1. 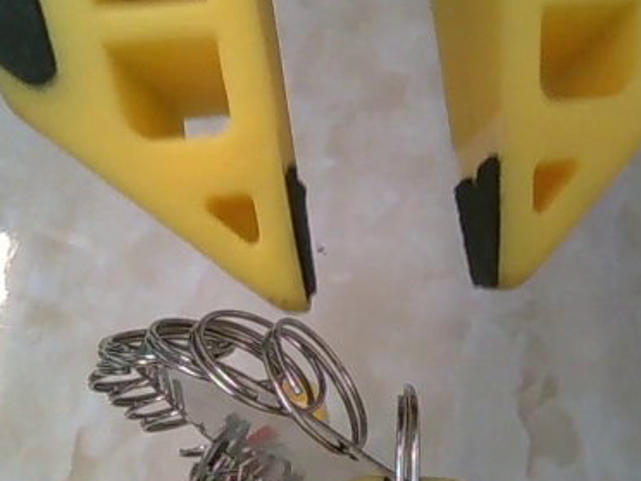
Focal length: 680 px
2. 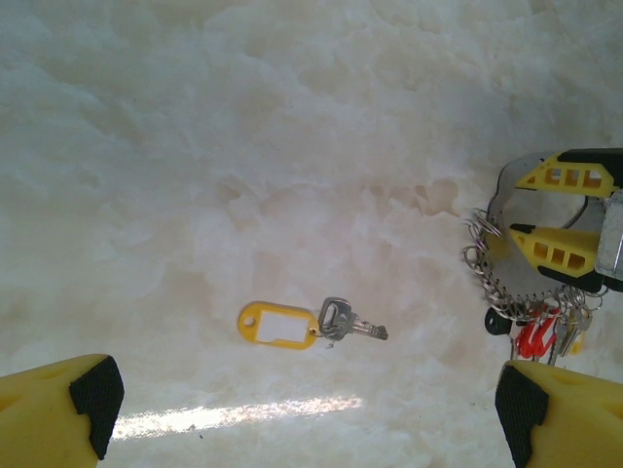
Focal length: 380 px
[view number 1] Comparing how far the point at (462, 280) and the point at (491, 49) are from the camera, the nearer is the point at (491, 49).
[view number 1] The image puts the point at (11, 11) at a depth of 68 mm.
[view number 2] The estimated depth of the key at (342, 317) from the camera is 237 mm.
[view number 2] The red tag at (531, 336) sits 309 mm from the camera.
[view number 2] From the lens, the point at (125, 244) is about 186 mm away.
